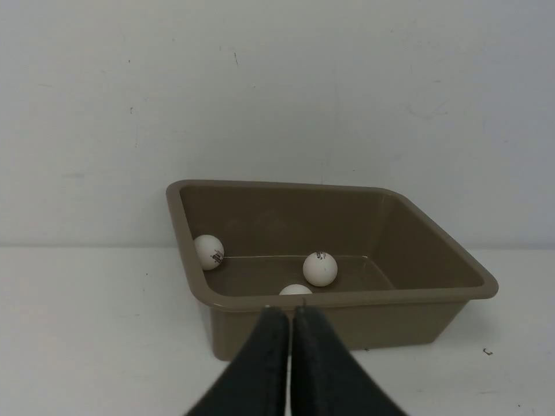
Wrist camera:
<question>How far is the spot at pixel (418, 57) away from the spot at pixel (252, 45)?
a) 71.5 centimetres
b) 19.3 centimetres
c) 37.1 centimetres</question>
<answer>b</answer>
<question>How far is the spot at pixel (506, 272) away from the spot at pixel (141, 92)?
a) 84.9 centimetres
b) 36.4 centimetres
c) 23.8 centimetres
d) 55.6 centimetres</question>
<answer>d</answer>
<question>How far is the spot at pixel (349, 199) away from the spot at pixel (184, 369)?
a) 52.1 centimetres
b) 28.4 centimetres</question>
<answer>b</answer>
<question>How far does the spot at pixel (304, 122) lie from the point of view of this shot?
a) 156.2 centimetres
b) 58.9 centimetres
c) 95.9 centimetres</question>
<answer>b</answer>
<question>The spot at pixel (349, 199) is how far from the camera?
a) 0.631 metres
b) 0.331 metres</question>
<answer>a</answer>
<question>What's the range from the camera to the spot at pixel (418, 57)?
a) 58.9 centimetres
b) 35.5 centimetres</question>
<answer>a</answer>
